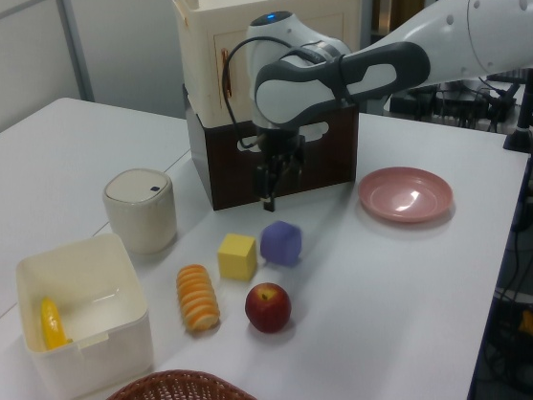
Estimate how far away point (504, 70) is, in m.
0.689
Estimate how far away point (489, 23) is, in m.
0.653
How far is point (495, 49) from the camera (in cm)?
66.1
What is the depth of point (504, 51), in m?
0.657
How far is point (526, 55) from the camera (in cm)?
65.3
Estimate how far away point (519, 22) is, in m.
0.634
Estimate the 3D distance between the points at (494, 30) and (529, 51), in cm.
4.5
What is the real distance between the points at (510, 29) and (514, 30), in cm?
0.4
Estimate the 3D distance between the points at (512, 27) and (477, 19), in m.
0.039
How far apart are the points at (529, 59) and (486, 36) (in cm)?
5.5
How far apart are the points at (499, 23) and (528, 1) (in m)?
0.035
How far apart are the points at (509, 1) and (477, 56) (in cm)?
6.8
